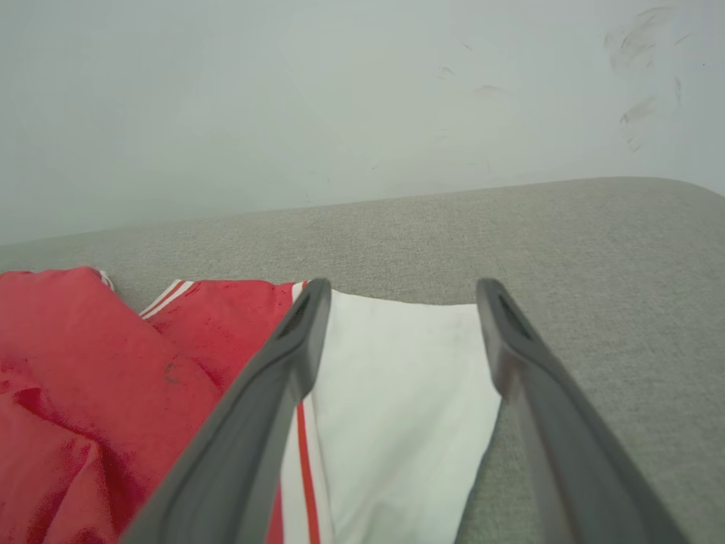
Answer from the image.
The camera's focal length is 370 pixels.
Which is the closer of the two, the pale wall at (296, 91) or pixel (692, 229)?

pixel (692, 229)

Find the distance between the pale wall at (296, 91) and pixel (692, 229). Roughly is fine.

45 centimeters

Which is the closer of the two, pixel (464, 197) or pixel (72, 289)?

pixel (72, 289)

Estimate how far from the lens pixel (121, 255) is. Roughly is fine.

36 centimeters

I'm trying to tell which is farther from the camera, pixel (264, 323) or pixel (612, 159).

pixel (612, 159)

